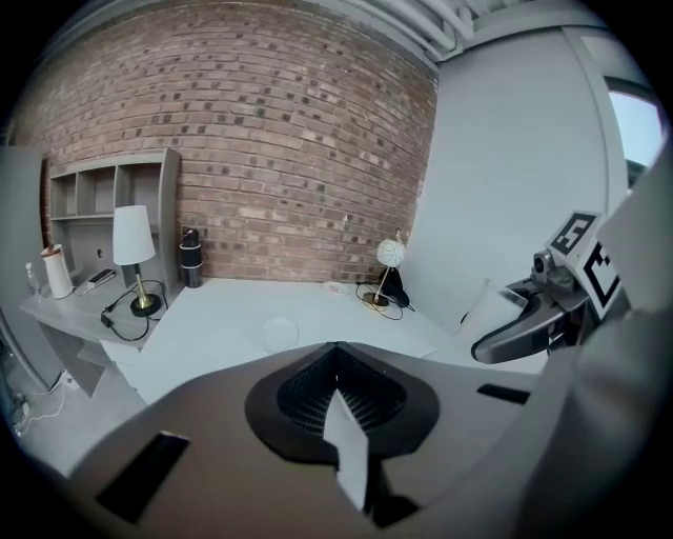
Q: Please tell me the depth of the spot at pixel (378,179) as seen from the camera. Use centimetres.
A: 82.5 cm.
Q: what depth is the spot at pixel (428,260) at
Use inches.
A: 36.2 in or so.
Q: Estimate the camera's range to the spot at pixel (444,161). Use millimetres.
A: Depth: 784 mm.
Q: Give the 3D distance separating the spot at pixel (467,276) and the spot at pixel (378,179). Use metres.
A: I'd say 0.720 m.
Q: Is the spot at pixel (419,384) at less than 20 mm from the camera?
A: No.
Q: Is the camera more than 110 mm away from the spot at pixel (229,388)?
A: No.
